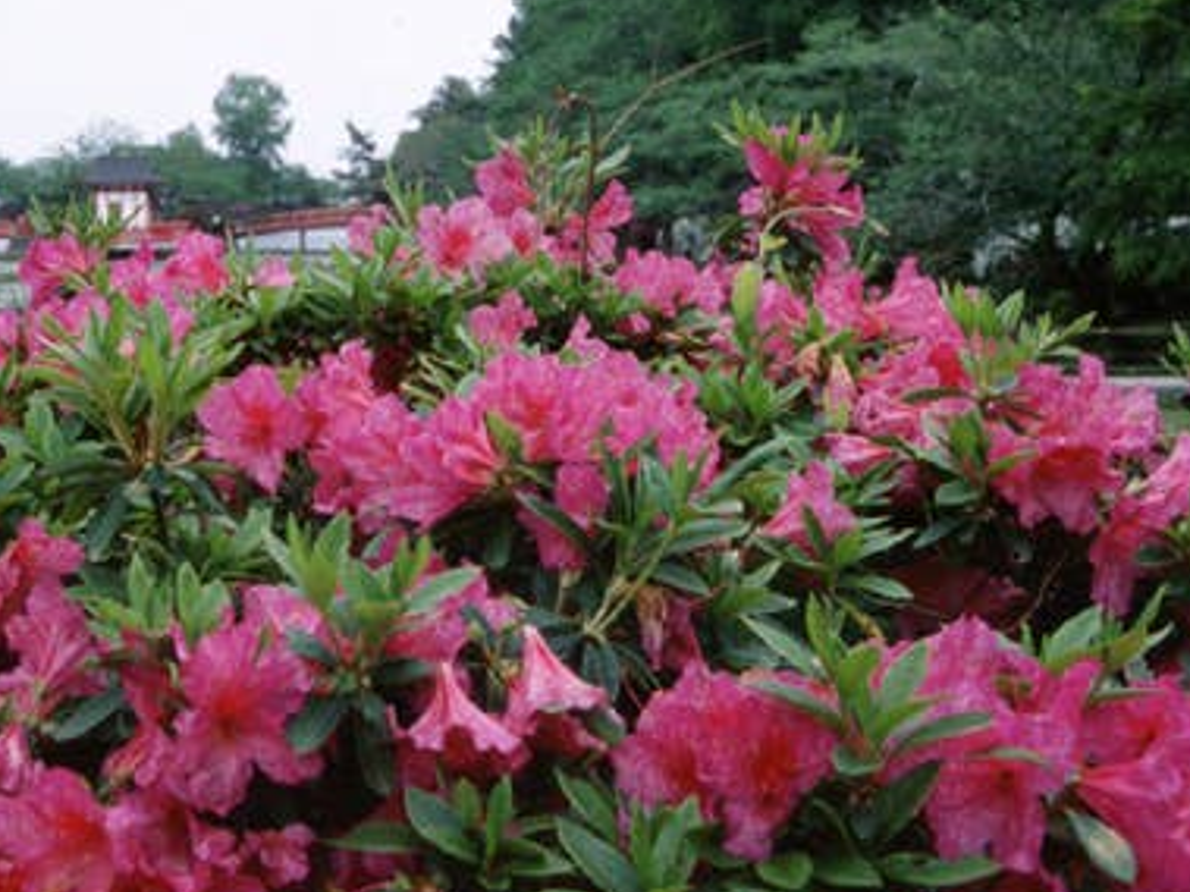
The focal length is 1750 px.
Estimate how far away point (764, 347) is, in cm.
81.7
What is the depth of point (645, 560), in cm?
70.3
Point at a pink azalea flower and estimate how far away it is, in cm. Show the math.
Position in the image: (726, 755)
Edge pixels: (632, 733), (821, 780)
Size in pixels = √((821 − 632)² + (780 − 733)²) = 195 px
Physical size ≈ 7.5 cm
Depth = focal length × physical size ÷ size in pixels = 1750 × 7.5 ÷ 195 = 67.3 cm
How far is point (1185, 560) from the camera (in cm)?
73.3
